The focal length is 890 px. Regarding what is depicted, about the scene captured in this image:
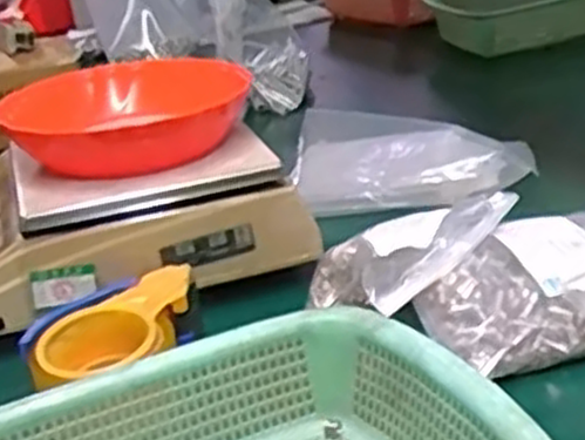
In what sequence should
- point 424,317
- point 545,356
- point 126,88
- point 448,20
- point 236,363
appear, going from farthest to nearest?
1. point 448,20
2. point 126,88
3. point 424,317
4. point 545,356
5. point 236,363

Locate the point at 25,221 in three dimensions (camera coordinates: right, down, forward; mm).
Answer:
(-201, 1, 681)

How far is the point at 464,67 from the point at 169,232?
85.7 cm

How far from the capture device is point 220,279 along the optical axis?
74.1 centimetres

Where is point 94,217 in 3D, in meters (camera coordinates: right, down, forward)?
(-0.154, -0.002, 0.700)

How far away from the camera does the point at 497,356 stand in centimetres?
58.6

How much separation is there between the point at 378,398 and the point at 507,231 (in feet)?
0.694

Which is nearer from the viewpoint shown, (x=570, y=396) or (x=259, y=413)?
(x=259, y=413)

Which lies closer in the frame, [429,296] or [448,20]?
[429,296]

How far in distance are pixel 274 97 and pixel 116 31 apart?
31.9 centimetres

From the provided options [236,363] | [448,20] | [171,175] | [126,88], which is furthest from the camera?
[448,20]

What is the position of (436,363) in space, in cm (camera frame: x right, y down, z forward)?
(8.0, 7.9, 48.5)

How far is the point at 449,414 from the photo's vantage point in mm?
474

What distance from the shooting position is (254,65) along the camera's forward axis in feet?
4.177

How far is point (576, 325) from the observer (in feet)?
1.961

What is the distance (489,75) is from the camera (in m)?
1.404

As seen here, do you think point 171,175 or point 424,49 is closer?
point 171,175

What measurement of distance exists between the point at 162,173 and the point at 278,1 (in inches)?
49.10

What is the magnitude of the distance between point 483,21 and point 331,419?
92.3cm

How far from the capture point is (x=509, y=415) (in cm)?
42.7

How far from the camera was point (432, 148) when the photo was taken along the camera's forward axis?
906mm

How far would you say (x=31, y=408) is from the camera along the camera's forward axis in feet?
1.591

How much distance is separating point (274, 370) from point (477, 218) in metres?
0.232
